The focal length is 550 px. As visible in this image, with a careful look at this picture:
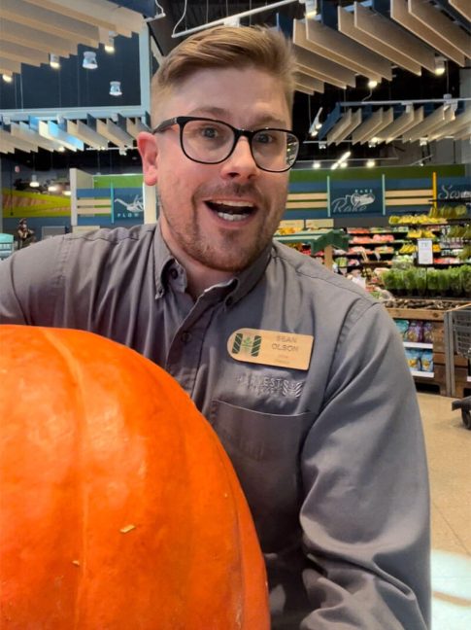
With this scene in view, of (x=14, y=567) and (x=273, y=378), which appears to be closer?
(x=14, y=567)

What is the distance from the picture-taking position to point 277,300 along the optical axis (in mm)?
1091

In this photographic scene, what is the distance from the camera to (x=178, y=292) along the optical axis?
1109mm

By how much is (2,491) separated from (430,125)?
39.5 ft

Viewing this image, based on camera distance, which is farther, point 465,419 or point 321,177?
point 321,177

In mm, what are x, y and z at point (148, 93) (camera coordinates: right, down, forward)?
(-1882, -4757, 11891)

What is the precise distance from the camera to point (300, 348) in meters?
1.01

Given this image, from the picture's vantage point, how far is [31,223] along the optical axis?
18969mm

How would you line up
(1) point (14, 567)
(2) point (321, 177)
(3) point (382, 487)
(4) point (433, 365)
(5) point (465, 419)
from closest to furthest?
1. (1) point (14, 567)
2. (3) point (382, 487)
3. (5) point (465, 419)
4. (4) point (433, 365)
5. (2) point (321, 177)

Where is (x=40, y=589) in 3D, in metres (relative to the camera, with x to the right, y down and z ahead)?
(-0.18, 0.25, 0.50)

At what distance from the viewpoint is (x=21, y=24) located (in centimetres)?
506

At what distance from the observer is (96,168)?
21.2 m

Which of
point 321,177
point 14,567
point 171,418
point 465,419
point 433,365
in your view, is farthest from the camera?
point 321,177

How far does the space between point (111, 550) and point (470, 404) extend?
189 inches

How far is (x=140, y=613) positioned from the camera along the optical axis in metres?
0.52

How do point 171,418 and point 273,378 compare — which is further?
point 273,378

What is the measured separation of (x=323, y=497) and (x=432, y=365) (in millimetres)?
5591

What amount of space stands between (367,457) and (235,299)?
0.38m

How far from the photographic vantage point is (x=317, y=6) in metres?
6.30

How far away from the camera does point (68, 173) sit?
20672 mm

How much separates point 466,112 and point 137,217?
7.60 meters

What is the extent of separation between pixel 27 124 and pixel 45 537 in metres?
12.1

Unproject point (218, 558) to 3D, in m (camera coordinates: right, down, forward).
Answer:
(-0.02, 0.26, 0.60)
